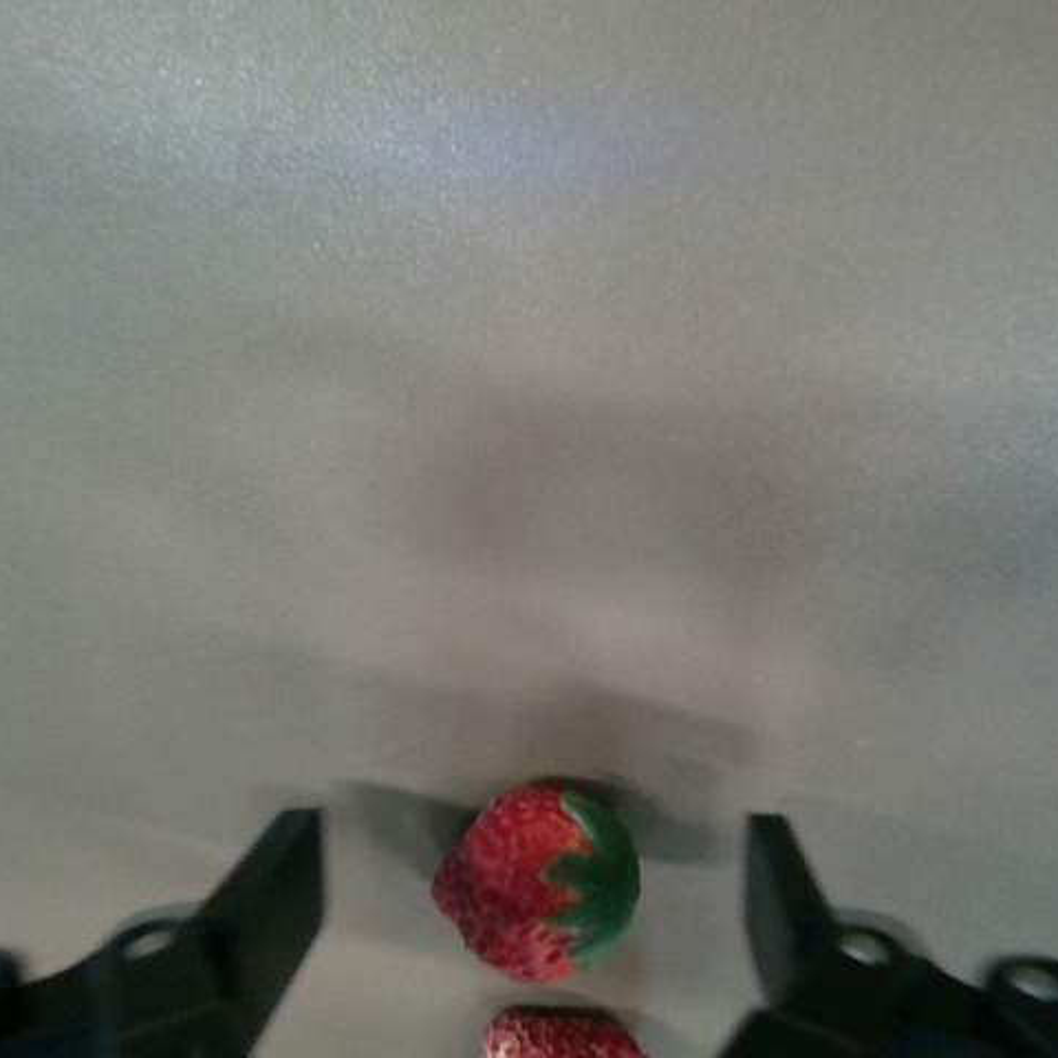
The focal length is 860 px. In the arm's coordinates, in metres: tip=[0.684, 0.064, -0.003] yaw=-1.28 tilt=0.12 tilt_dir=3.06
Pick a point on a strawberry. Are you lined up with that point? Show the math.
Strawberry: at (536, 887)
Going straight down, the gripper lands at: (542, 842)
Error right in the picture ≈ 0.001 m
Error up in the picture ≈ 0.008 m (measured parallel to the ground, though from here the point appears below the landing spot)
Picture right, in the arm's axes = (cos(yaw), sin(yaw)) = (cos(-1.28), sin(-1.28)) = (0.287, -0.958)
Picture up, in the arm's axes = (-sin(yaw), cos(yaw)) = (0.958, 0.287)
Move = error right * picture right + error up * picture up = 0.001 * (0.287, -0.958) + 0.008 * (0.958, 0.287) = (0.008, 0.001) m
New position = tip + move = (0.684, 0.064) + (0.008, 0.001) = (0.692, 0.065) m
Distance to move = sqrt(0.008^2 + 0.001^2) = 0.008 m
Lined up (within 0.02 m)? 0.008 < 0.02, so yes
